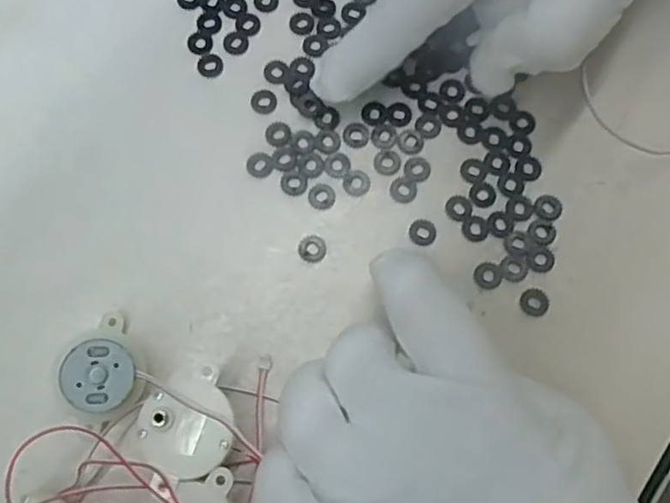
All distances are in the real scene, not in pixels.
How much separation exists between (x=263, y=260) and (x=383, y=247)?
0.047 m

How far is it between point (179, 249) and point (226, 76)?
3.00 inches

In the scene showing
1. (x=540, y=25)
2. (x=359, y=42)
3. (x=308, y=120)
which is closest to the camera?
(x=540, y=25)

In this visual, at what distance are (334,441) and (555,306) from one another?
10.7 centimetres

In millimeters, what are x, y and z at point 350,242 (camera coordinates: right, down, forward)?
(6, -4, 257)

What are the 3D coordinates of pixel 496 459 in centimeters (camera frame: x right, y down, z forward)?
(4.3, 5.5, 17.4)

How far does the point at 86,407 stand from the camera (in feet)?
0.700

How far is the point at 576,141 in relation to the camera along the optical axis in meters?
0.267

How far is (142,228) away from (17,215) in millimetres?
49

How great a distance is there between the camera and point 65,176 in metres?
0.258

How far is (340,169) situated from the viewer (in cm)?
26.3

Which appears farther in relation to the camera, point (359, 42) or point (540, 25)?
point (359, 42)

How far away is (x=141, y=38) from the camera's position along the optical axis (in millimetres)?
271

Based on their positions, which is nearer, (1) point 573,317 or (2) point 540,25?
(2) point 540,25

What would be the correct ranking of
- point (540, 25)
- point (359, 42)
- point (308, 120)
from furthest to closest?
point (308, 120) → point (359, 42) → point (540, 25)

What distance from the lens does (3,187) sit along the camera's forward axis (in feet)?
0.836

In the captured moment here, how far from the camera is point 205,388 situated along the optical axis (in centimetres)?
22.0

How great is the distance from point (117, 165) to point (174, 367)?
0.280 ft

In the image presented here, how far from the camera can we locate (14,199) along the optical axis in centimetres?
25.4

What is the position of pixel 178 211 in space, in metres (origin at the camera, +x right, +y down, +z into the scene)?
(-0.063, -0.016, 0.258)

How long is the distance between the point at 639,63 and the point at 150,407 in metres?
0.241

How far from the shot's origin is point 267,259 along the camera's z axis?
0.839 ft
